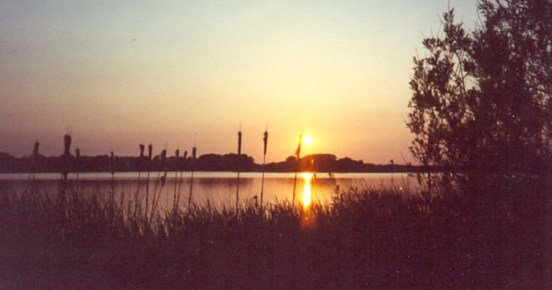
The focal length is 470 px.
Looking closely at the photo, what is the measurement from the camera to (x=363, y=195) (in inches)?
591

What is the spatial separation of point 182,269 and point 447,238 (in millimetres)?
4841

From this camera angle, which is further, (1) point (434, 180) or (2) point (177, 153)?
(2) point (177, 153)

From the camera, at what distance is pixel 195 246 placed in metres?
9.55

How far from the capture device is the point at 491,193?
7.33 metres

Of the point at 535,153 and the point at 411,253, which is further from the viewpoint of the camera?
the point at 411,253

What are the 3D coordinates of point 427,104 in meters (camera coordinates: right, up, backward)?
(2.69, 0.71, -8.30)

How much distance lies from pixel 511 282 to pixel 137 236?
7.33m

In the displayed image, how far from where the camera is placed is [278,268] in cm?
864

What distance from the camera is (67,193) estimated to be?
11.7 meters

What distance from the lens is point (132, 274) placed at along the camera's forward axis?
8688mm

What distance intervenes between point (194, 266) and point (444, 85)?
5574mm

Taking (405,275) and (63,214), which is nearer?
(405,275)

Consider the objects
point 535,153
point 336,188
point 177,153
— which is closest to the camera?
point 535,153

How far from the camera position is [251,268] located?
8.66m

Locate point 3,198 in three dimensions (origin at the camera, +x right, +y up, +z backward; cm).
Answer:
(-698, -136, -1202)

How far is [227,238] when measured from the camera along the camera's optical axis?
32.2ft

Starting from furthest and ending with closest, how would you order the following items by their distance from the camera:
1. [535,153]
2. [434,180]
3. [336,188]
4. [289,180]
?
[289,180]
[336,188]
[434,180]
[535,153]

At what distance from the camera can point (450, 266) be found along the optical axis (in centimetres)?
812

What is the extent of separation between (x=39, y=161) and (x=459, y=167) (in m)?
11.9

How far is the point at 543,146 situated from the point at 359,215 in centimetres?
459

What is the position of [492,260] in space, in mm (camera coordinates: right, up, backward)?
(3549, -1883, -7680)

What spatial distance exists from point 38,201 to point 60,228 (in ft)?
4.73
